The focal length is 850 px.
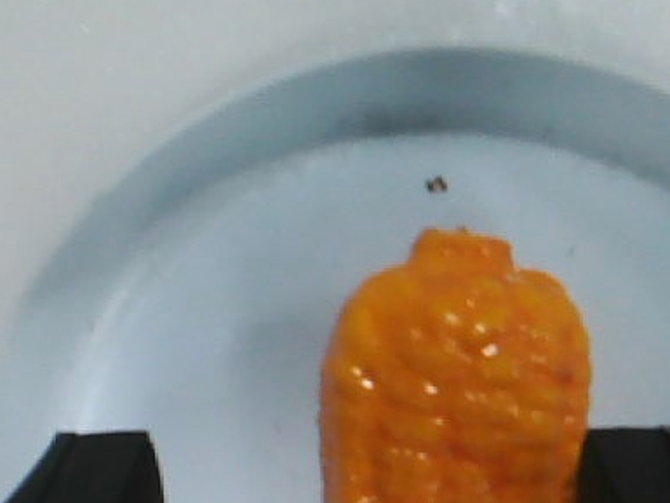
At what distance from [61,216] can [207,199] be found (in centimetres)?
3.2

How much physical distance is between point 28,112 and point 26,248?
0.028 metres

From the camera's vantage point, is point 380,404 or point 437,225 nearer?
point 380,404

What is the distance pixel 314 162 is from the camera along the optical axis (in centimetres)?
16.4

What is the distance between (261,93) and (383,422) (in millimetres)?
67

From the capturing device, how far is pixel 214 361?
167 mm

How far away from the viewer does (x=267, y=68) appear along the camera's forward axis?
0.168 meters

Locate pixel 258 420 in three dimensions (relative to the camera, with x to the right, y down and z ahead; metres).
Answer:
(-0.015, 0.033, 0.165)

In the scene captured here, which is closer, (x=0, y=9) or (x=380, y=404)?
(x=380, y=404)

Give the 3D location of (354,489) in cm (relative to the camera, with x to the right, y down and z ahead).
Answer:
(0.3, 3.4, 12.1)

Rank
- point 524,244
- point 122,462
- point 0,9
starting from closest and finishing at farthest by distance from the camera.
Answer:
point 122,462
point 524,244
point 0,9

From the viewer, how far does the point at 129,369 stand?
17.0 centimetres

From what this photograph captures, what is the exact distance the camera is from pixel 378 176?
0.163 metres

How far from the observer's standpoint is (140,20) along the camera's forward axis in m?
0.173

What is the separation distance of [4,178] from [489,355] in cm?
11.0

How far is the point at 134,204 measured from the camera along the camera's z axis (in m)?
0.171

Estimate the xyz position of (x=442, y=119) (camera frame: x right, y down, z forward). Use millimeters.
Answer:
(20, -24, 158)

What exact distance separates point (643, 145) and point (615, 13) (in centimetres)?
2.5

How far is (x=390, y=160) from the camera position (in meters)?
0.162

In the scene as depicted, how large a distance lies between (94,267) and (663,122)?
0.111m

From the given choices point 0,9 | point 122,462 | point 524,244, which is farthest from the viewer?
point 0,9

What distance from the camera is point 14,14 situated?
17.7 centimetres

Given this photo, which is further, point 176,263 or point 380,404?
point 176,263
